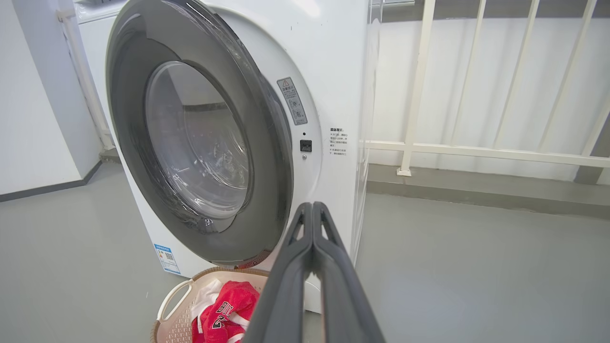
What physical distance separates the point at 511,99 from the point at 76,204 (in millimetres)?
2335

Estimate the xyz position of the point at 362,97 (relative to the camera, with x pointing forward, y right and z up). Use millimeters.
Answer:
(370, 93, 149)

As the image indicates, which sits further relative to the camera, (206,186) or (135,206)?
(135,206)

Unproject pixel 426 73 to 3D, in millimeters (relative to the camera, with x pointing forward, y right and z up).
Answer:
(1177, 630, 602)

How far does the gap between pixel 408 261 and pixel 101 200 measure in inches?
64.02

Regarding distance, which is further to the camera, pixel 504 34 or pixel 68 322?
pixel 504 34

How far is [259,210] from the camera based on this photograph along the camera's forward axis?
387 mm

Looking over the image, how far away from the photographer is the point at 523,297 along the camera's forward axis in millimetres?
661

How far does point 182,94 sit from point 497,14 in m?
1.351

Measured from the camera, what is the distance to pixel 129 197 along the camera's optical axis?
133.9cm

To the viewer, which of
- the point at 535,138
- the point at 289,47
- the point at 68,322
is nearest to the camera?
the point at 289,47

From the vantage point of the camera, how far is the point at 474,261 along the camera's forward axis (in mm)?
803

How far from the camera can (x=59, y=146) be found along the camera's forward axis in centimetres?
145.2

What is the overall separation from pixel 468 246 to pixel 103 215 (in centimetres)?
168.1

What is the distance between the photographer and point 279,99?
421 millimetres

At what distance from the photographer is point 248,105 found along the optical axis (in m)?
0.310

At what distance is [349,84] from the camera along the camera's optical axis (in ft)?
1.178

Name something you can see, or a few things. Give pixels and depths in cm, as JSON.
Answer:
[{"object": "latch socket", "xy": [306, 145], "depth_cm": 44.3}]
